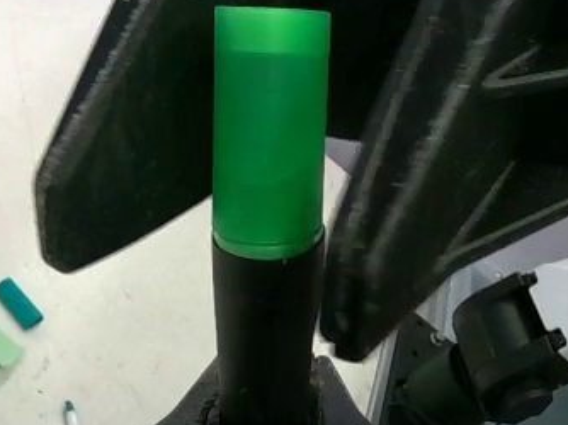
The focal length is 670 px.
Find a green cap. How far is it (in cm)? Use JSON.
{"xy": [271, 51], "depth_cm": 8.2}
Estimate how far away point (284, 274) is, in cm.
9.4
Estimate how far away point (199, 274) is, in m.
0.489
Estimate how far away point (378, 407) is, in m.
0.527
